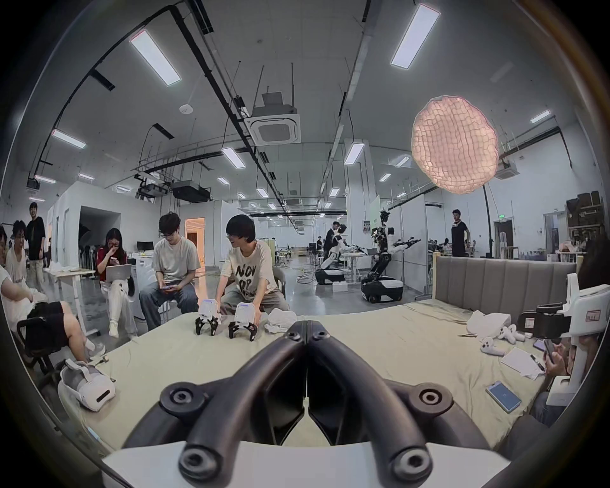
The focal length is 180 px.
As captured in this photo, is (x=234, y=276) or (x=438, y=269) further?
(x=234, y=276)

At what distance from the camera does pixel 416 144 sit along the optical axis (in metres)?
1.286

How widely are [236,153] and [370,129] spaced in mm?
4570

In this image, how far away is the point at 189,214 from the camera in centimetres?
674.3

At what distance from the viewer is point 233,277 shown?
146.0 cm

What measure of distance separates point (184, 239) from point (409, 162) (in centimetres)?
839.3

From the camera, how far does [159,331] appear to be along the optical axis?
2.428ft

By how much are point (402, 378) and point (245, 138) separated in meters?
4.882

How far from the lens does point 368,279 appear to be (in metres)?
2.923

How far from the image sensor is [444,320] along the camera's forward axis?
2.605 ft

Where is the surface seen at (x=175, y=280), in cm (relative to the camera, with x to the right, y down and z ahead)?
(-127.7, 35.3, 145.6)

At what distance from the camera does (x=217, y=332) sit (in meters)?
0.856

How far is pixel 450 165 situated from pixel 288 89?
4.698m

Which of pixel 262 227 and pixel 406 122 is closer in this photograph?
pixel 406 122

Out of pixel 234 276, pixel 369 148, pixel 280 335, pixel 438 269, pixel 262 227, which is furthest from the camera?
pixel 262 227

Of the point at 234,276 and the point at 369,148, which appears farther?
the point at 369,148

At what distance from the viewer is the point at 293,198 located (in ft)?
26.657

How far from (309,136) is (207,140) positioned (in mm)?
3738

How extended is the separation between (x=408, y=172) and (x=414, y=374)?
342.40 inches

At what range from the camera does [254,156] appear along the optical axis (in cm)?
462.8

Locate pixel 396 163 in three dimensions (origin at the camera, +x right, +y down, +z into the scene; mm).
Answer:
(3912, -3497, 6671)

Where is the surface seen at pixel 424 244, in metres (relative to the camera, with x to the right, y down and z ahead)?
(2.021, -0.001, 2.635)

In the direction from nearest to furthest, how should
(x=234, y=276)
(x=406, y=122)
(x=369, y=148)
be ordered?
(x=234, y=276) → (x=406, y=122) → (x=369, y=148)
